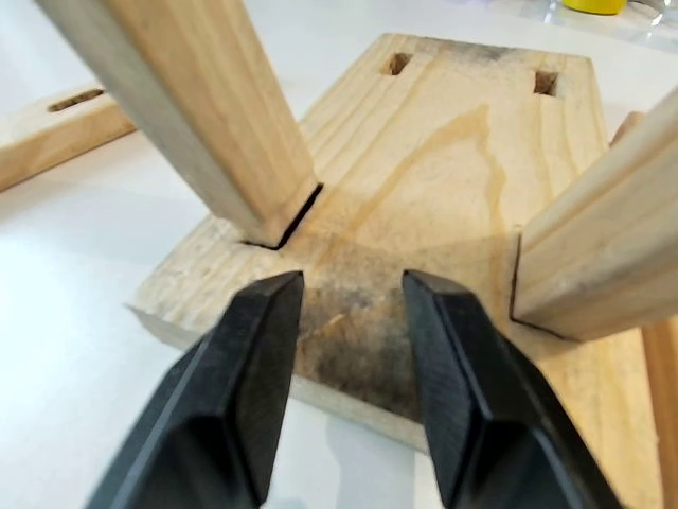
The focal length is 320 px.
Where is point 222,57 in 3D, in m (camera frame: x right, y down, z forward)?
(-0.029, -0.051, 0.077)

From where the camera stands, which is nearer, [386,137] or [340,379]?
[340,379]

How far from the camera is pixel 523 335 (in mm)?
95

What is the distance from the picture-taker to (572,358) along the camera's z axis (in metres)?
0.091

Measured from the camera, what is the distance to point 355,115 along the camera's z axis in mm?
170

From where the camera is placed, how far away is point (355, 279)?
11.0 cm

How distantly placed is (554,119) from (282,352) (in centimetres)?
17.6

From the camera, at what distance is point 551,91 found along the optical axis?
19.3 cm

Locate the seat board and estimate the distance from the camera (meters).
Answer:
[445, 159], 0.145 meters

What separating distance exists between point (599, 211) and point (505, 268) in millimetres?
39

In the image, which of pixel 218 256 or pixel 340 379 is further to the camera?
pixel 218 256

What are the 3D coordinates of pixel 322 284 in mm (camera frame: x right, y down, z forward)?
(-7, 5, 109)

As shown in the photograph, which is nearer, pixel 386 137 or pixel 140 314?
pixel 140 314

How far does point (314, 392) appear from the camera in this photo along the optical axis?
0.333 feet

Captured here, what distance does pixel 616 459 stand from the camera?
78 millimetres

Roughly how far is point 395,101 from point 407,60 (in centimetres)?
6.3

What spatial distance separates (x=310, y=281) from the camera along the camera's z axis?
0.110 m

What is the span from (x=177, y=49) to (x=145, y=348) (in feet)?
0.370
